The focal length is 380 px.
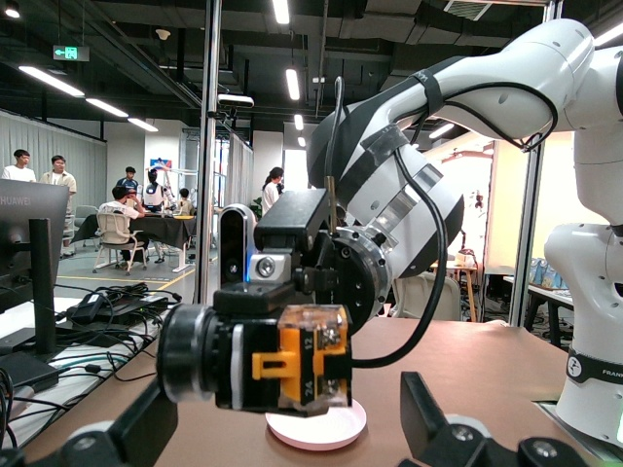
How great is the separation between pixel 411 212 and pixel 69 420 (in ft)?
2.288

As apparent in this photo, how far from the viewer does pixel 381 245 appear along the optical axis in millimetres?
344

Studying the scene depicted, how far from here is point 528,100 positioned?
0.418 meters

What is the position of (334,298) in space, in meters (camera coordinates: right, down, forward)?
(0.015, 0.046, 0.288)

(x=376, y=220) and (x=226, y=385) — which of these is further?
(x=376, y=220)

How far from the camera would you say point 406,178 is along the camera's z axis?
0.342 meters

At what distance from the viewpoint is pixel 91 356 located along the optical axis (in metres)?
0.917

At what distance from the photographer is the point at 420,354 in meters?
1.090

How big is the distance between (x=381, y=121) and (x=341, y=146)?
5.3 cm

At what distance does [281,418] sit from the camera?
687 millimetres

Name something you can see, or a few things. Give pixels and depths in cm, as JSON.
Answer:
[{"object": "switch", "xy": [286, 367], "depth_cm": 12.4}]

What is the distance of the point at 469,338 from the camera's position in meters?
1.263

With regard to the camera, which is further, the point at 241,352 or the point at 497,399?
the point at 497,399

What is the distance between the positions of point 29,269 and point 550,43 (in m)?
1.186

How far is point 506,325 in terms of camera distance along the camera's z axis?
1.441m

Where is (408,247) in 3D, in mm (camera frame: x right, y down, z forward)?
(87, 9, 351)

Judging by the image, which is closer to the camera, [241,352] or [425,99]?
[241,352]

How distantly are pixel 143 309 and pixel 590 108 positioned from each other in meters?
1.236
